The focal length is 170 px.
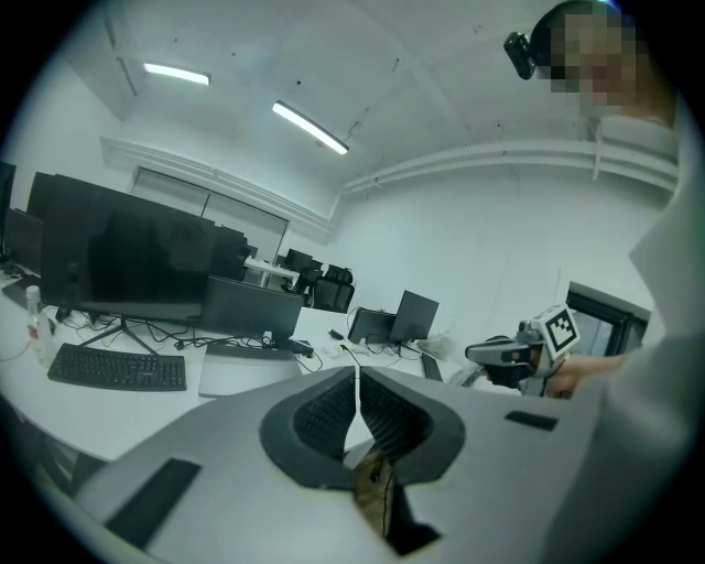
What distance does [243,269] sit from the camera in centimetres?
272.1

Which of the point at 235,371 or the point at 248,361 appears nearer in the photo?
the point at 235,371

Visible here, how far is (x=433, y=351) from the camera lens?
4.275 feet

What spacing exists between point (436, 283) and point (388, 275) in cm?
74.2

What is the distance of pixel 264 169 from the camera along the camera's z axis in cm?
259.6

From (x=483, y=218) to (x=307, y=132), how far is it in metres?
3.191

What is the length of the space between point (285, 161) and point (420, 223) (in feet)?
9.430

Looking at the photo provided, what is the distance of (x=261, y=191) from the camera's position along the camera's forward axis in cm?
256.0

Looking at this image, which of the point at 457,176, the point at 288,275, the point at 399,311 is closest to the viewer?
the point at 399,311

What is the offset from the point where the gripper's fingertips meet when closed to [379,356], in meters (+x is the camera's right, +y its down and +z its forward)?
(0.154, 0.438, 0.932)

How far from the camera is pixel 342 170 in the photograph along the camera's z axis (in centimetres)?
326.7

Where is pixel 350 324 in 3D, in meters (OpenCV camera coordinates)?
(-0.039, 0.383, 1.490)

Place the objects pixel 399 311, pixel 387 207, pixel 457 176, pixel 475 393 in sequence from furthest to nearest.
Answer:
pixel 387 207 > pixel 457 176 > pixel 399 311 > pixel 475 393

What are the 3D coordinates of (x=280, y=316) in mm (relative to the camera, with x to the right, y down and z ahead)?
(-362, 165, 753)

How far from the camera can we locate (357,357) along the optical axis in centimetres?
93.0

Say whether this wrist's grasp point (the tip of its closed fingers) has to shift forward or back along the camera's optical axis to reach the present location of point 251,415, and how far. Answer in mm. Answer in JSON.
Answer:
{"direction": "back", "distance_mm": 60}

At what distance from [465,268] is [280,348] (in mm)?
1809

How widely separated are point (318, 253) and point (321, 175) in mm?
1820

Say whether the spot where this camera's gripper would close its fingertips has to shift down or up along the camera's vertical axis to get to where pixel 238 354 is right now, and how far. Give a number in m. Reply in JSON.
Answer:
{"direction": "down", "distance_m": 0.222}

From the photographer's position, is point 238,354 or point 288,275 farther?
point 288,275

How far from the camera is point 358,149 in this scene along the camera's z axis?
2465mm

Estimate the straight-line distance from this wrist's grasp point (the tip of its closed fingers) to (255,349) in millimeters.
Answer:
691

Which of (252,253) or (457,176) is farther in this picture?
(252,253)

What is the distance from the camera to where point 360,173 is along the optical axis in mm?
3211

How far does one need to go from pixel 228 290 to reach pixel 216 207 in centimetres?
348.2

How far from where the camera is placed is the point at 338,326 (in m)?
1.339

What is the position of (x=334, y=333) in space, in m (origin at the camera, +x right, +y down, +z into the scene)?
(-0.138, 0.336, 1.067)
